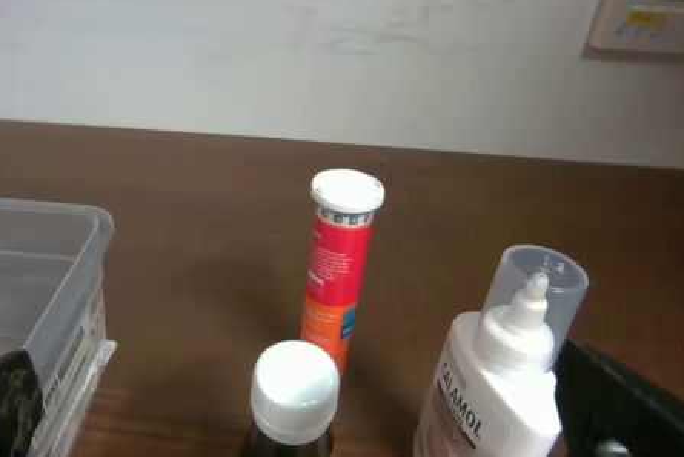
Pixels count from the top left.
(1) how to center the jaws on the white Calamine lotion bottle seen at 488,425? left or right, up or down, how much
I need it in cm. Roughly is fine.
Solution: 8 right, 9 down
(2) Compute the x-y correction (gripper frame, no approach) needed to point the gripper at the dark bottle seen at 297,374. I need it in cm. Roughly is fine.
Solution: 1 right, 5 down
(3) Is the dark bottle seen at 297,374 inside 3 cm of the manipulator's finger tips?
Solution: no
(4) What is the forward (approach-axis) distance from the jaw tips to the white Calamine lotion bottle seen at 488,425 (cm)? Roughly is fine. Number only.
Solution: 6
